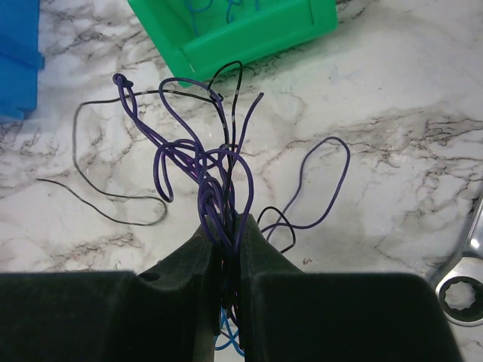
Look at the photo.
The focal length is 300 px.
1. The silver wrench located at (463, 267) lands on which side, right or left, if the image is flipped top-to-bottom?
right
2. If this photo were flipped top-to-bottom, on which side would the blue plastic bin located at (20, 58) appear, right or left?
left
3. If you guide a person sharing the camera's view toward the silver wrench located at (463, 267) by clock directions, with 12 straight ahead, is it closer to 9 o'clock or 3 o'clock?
3 o'clock
